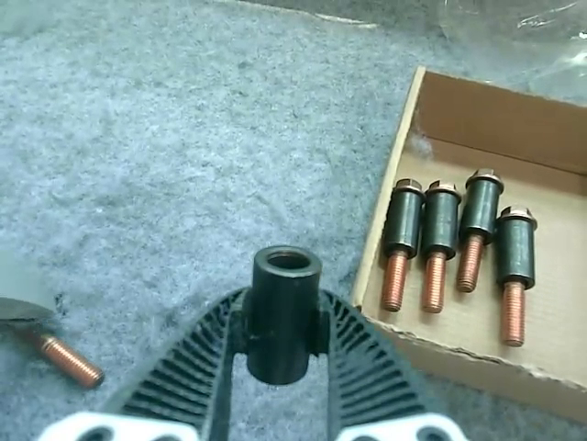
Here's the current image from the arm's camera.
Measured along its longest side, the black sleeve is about 4 centimetres.
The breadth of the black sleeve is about 2 centimetres.
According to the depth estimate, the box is 24 centimetres from the camera.
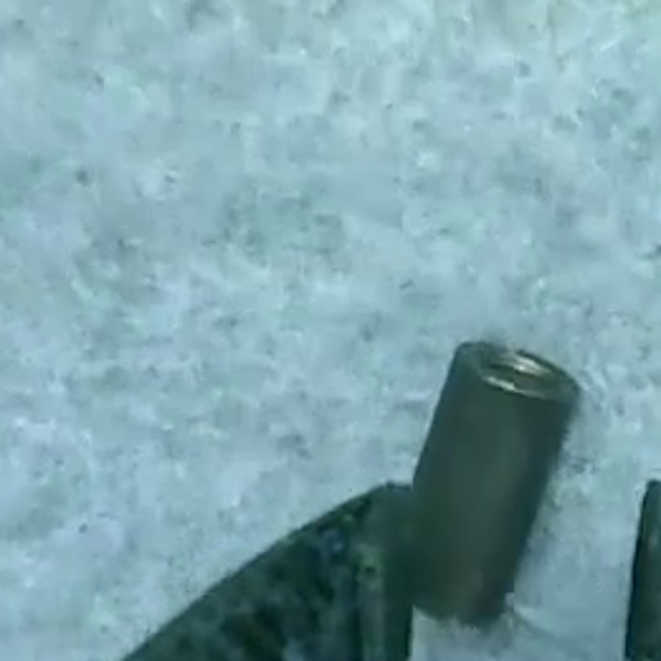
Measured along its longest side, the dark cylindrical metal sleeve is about 4 centimetres.
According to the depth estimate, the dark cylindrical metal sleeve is 15 centimetres from the camera.
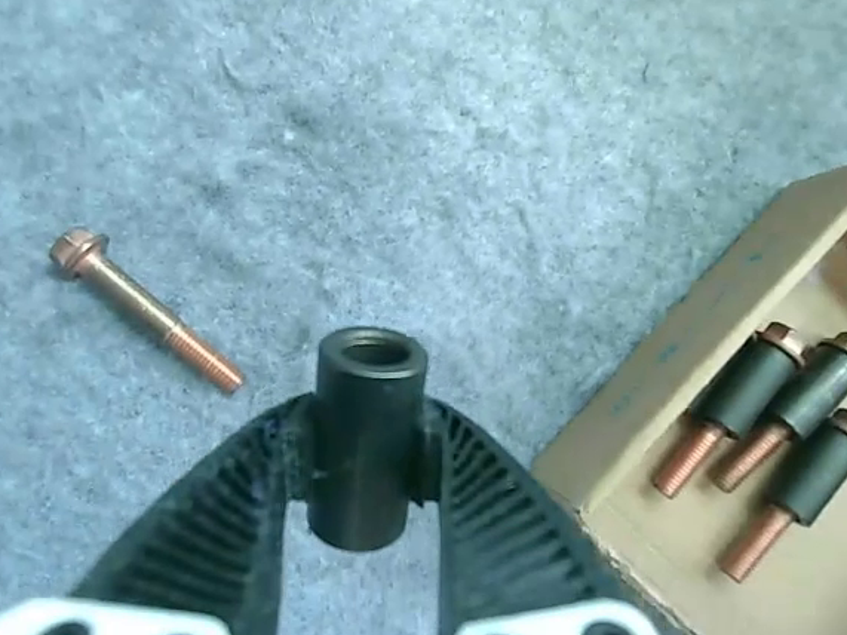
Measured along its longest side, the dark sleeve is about 4 centimetres.
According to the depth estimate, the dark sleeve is 12 centimetres from the camera.
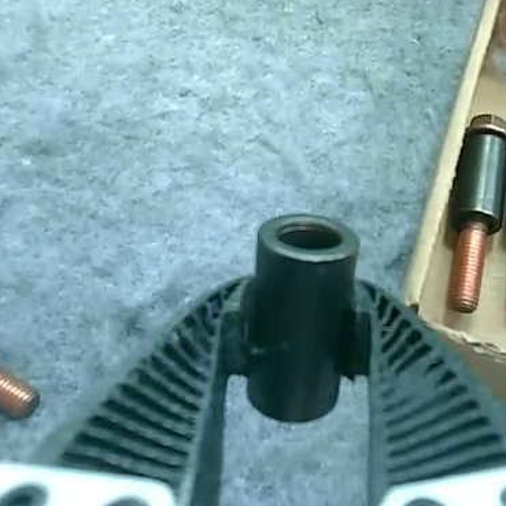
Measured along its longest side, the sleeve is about 4 centimetres.
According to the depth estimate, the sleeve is 11 centimetres from the camera.
